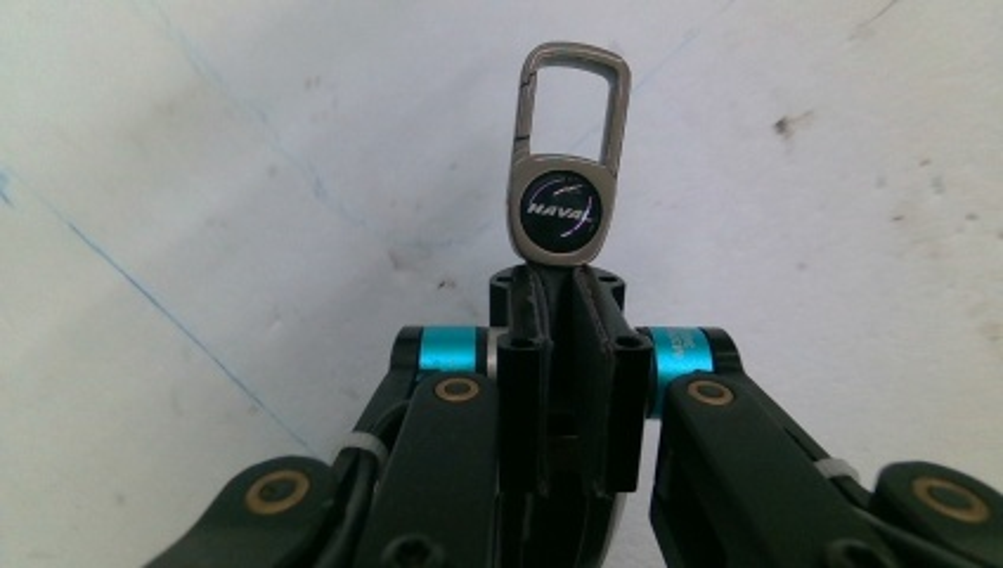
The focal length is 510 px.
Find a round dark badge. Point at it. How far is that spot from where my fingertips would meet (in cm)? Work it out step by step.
Where the fingertips would meet: pixel (548, 313), depth: about 11.2 cm
Round dark badge: pixel (559, 207), depth: about 9.2 cm
Forward = object depth - fingertip depth = 9.2 - 11.2 = -2.0 cm
Right of the fingertips: about 0.0 cm
Down from the fingertips: about -2.0 cm
Straight-line distance = sqrt(forward^2 + right^2 + down^2) = sqrt((-2.0)^2 + 0.0^2 + (-2.0)^2) = 2.8 cm
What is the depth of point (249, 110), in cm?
14.0
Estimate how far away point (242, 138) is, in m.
0.14
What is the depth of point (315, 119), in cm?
14.2
